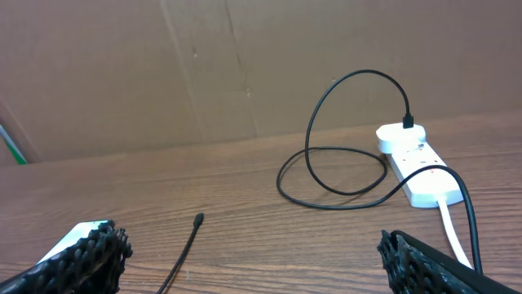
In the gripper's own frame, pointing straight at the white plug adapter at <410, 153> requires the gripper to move down.
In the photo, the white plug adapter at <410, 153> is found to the right of the gripper.
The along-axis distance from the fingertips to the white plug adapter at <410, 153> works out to 29.0 cm.
